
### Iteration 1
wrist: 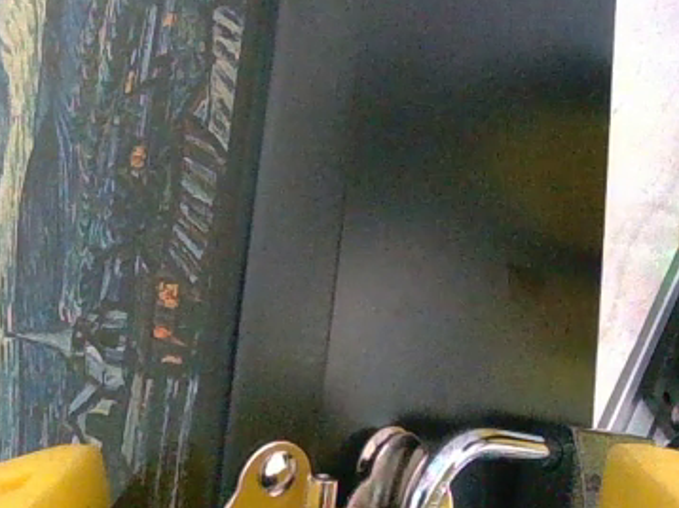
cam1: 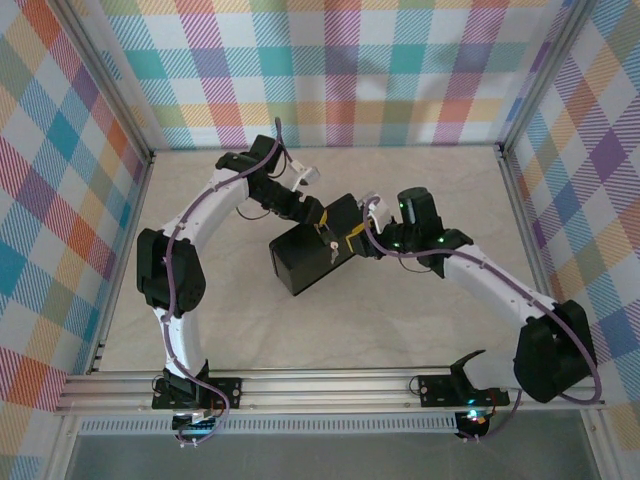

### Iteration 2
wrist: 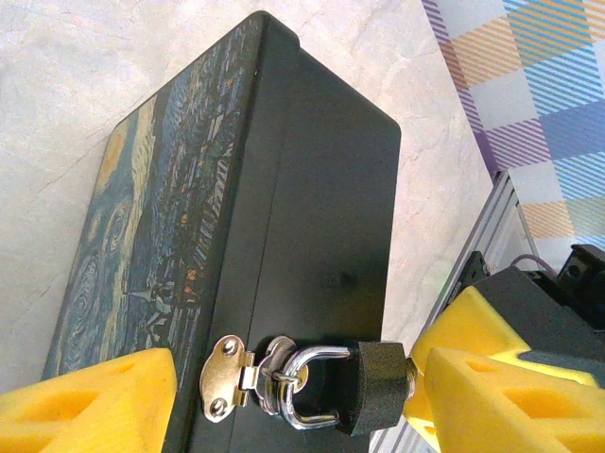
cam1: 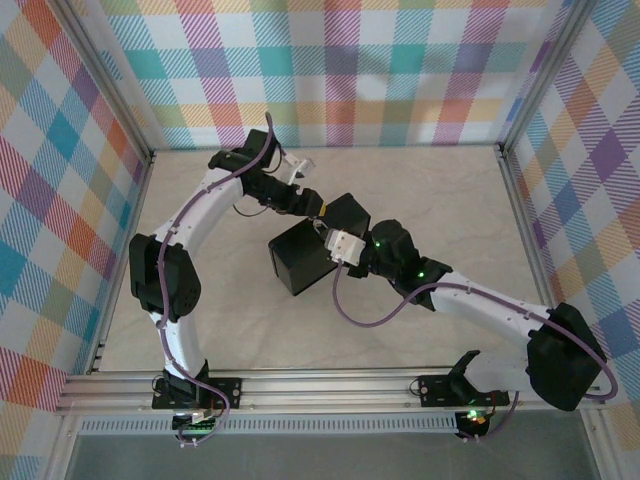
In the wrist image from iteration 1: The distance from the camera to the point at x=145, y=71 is 11.4 centimetres.
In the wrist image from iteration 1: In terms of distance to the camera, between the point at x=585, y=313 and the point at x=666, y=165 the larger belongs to the point at x=666, y=165.
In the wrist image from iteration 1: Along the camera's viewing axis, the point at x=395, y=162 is 10.6 centimetres out.
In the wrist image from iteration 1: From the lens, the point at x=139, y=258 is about 10.7 centimetres away.
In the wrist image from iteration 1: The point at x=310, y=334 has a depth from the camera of 9.5 centimetres.
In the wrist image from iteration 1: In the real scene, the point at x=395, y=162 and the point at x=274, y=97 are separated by 2.2 centimetres, point to point.
